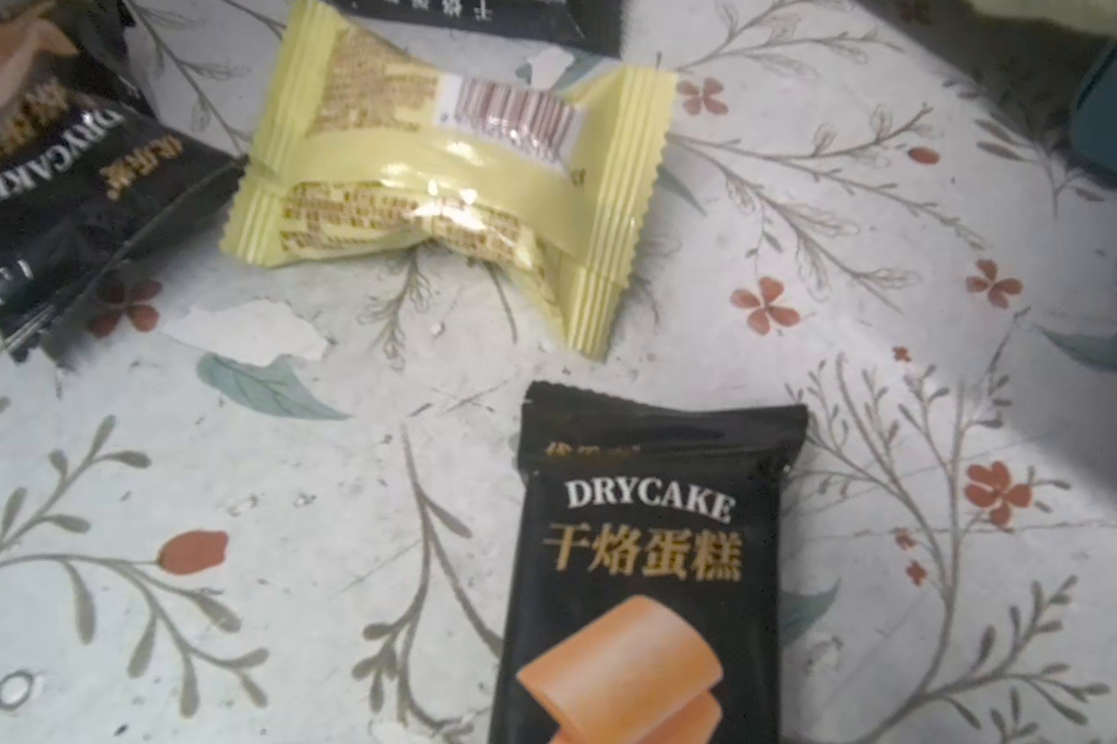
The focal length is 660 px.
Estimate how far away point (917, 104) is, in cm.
17.6
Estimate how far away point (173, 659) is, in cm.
10.8
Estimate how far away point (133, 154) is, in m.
0.128
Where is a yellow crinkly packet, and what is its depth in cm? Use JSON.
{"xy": [400, 153], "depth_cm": 11.9}
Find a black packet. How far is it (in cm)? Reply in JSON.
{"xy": [74, 185], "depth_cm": 12.4}
